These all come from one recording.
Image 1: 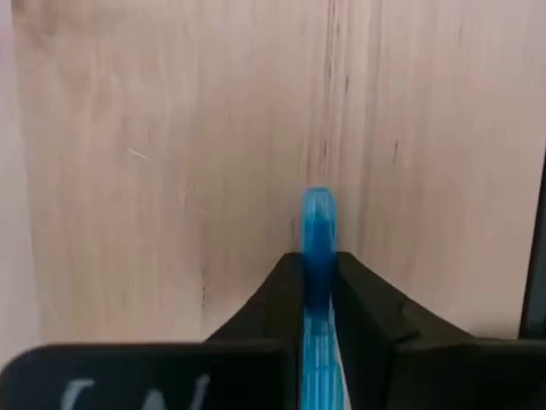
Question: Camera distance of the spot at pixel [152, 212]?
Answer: 91 millimetres

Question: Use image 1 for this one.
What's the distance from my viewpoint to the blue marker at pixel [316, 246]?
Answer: 90 millimetres

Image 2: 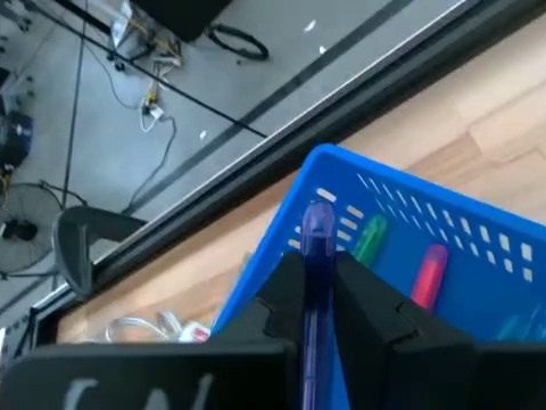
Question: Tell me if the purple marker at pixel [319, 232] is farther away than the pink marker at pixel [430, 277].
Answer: nope

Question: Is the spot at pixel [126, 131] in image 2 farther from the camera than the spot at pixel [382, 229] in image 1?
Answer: yep

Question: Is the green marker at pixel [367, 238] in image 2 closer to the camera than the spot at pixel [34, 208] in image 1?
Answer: nope

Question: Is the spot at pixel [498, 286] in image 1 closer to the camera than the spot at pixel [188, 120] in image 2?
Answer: yep

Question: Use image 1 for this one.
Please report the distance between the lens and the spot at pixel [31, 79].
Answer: 85 millimetres

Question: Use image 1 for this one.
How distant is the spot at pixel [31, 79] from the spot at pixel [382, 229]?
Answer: 90 millimetres

